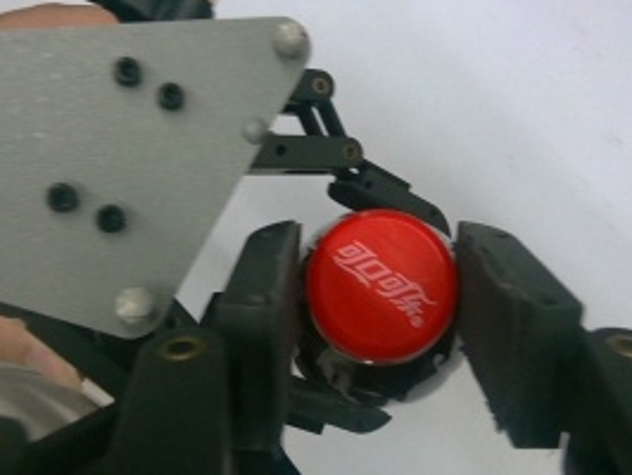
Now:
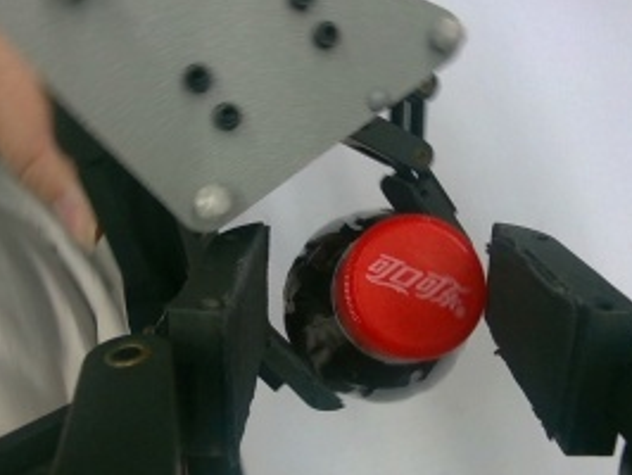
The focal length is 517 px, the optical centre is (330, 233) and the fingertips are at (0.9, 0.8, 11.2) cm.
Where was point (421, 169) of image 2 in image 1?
[358, 164]
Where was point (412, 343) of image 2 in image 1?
[393, 342]
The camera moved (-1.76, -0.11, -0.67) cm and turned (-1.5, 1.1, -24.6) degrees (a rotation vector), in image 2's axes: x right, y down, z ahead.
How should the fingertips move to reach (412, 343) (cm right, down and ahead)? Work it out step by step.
Match in image 1: (393, 342)
Lens distortion: small
Corrected for the turn = (393, 342) rotated by (1.5, -1.1, 24.6) degrees = (335, 342)
Disparity in x = 335 - 412 = -77 px
Pixels from centre = 335 - 330 = 5 px
Depth = (focal length * move right - pixels from centre * move ahead) / disparity = (517 * (-1.76) - 5 * (-0.67)) / (-77) = (-909.92 - (-3.35)) / (-77) = -906.57 / (-77) = 11.8 cm
Right of the camera = (x - centre x) * depth / focal length = (412 - 330) * 11.8 / 517 = 1.9 cm
Down from the camera = (y - centre y) * depth / focal length = (343 - 233) * 11.8 / 517 = 2.5 cm
Offset = (right, down, depth) - fingertips = (1.9, 2.5, 11.8) - (0.9, 0.8, 11.2) = (1.0, 1.7, 0.6) cm
Between the fingers? maybe
